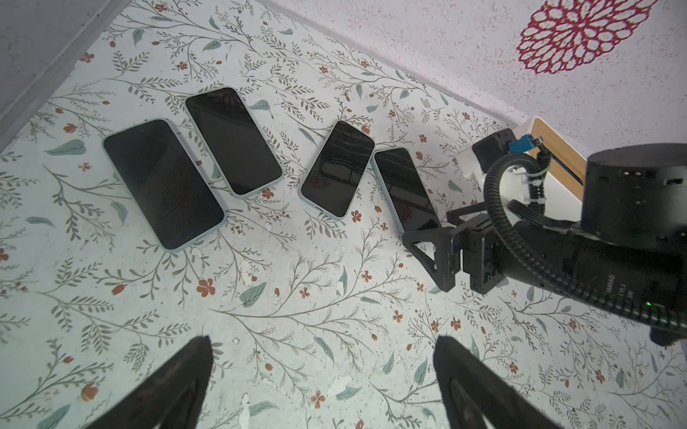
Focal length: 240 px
To centre the phone case at (177, 133) by trimming the frame, which side should I trim, left or right?
Answer: Right
If you were aiming the camera, would you swing it left or right to put the phone case at (177, 133) dead centre?
Answer: Left
